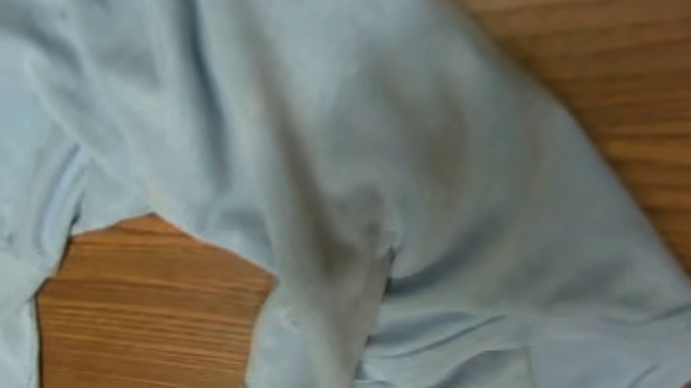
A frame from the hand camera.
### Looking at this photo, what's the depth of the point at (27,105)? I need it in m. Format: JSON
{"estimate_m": 0.278}

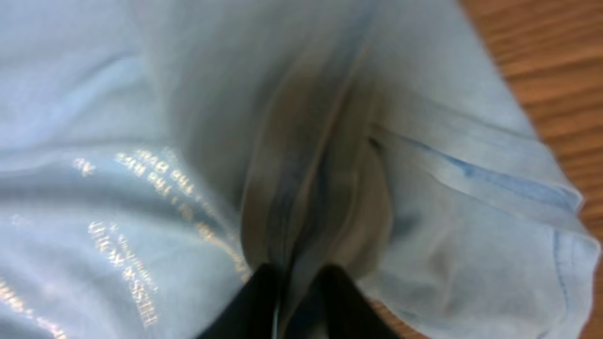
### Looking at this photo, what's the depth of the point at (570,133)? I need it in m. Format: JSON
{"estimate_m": 0.122}

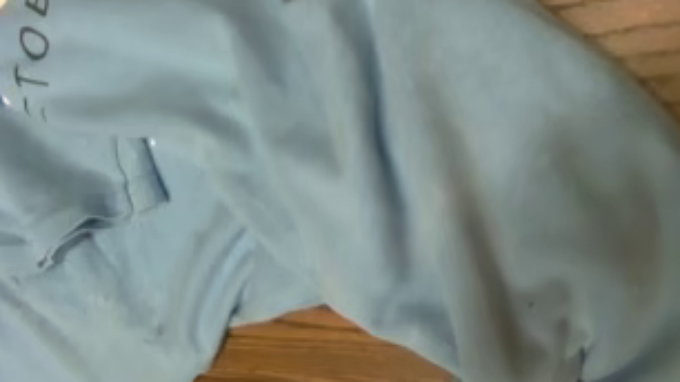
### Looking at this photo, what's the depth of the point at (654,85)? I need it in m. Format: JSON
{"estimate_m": 0.250}

